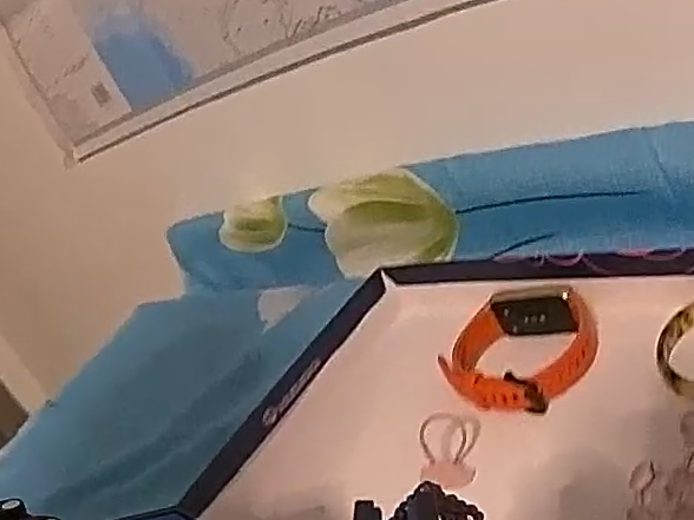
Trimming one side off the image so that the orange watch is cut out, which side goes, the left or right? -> right
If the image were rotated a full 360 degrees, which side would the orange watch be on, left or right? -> right
